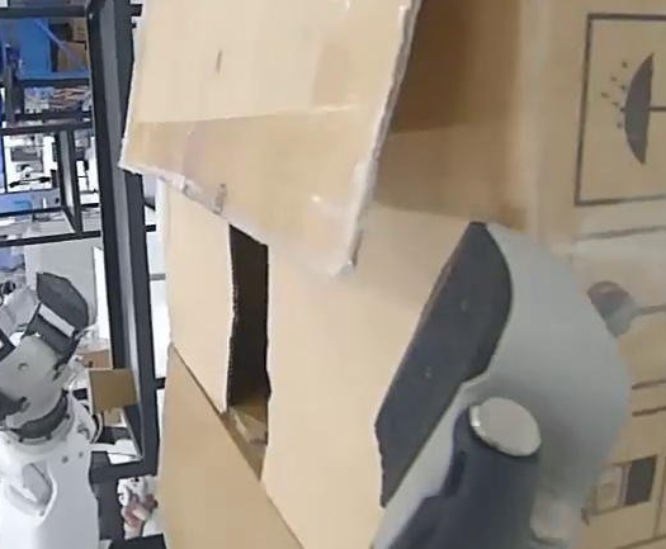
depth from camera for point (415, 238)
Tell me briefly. The z-distance from the camera to point (415, 238) is 0.156 m.
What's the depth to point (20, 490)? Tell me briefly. The z-distance from the camera to point (20, 490) is 0.563 m.
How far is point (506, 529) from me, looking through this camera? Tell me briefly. The camera is separated from point (506, 529) by 0.076 m.
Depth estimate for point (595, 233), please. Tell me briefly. Point (595, 233) lies at roughly 0.139 m from the camera.
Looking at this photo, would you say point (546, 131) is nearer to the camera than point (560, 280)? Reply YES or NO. NO
